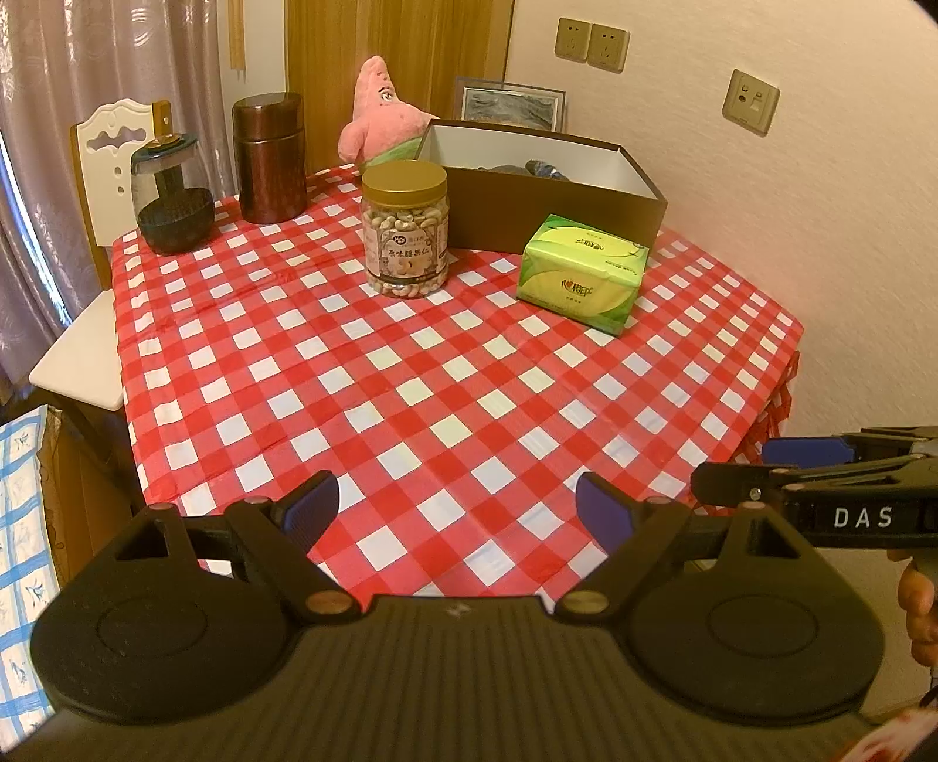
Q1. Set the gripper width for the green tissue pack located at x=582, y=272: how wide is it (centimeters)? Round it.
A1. 13

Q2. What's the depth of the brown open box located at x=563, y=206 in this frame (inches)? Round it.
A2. 21

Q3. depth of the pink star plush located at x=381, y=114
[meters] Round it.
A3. 0.64

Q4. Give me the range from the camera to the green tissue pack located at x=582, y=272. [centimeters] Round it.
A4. 45

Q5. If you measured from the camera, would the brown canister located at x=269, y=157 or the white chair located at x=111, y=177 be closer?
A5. brown canister

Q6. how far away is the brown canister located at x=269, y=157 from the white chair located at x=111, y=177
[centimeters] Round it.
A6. 66

